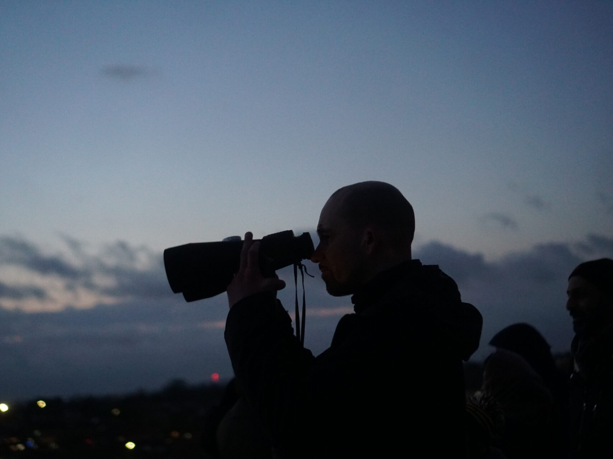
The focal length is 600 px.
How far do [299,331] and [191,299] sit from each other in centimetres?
33

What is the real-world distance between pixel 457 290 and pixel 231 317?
61cm

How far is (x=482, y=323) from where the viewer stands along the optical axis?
159 cm

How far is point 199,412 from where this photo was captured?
7.72 m

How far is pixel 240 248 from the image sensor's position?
5.47ft

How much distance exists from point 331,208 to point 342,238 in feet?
0.32

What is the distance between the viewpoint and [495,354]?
3.24 meters

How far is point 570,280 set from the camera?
11.4 feet

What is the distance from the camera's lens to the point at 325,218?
1.73 metres

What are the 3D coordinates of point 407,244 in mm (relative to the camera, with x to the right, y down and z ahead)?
(286, 42, 1697)

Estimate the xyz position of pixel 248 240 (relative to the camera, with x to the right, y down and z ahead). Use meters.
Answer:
(-0.16, 0.03, 1.65)

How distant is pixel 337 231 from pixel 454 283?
0.35 m

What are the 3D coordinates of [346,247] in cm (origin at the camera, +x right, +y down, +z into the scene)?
(11, 5, 167)

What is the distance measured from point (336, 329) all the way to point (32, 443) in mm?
6401

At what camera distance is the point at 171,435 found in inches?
257

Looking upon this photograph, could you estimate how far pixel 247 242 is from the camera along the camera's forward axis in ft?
5.41

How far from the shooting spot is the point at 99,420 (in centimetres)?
756

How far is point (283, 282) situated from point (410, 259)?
1.20 ft
